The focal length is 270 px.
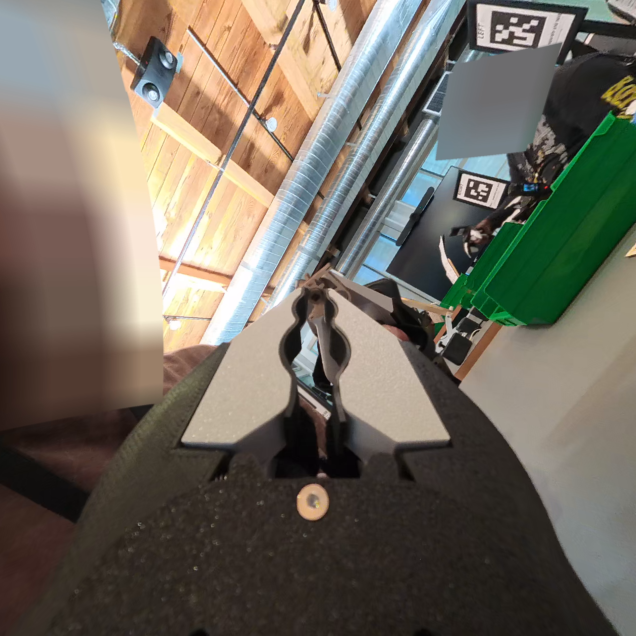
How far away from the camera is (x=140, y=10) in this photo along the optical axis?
147.8cm

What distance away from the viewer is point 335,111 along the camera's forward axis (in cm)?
293.0

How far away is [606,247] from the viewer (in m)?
0.363

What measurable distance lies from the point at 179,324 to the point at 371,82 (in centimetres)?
358.2

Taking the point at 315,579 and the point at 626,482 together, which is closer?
the point at 315,579

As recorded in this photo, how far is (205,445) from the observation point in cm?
6.3

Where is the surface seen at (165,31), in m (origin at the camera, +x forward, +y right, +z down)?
(1.585, -0.904, -1.701)

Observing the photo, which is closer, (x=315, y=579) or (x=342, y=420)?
(x=315, y=579)

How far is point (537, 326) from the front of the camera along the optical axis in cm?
44.6

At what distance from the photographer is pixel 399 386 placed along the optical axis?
78 millimetres

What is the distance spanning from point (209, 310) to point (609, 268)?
12.859 feet

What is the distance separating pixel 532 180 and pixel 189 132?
2.414 metres

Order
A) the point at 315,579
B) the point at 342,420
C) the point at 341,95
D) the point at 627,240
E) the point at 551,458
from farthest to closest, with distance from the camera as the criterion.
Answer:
the point at 341,95 → the point at 627,240 → the point at 551,458 → the point at 342,420 → the point at 315,579

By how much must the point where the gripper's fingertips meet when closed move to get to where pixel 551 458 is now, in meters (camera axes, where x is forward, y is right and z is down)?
(0.061, 0.188, 0.128)

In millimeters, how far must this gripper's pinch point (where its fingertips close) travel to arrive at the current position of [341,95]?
3657

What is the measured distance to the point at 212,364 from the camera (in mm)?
86

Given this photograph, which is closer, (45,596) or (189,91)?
(45,596)

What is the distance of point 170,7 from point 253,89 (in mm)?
1260

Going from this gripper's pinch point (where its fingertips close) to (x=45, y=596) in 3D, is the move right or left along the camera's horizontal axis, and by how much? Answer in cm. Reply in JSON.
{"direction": "left", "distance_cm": 4.2}

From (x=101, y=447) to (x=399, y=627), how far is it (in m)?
0.304

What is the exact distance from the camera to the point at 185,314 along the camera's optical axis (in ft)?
11.456

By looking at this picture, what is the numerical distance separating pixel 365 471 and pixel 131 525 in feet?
0.151

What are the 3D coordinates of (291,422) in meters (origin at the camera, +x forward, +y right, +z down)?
(0.074, -0.007, 0.029)

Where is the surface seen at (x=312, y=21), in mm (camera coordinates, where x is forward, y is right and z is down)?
(2780, -60, -3087)

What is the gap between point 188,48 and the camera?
2.126 m

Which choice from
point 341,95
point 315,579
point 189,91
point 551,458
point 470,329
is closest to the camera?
point 315,579

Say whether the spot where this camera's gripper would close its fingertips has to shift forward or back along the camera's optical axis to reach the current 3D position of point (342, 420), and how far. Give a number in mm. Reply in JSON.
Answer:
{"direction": "back", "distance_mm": 82}
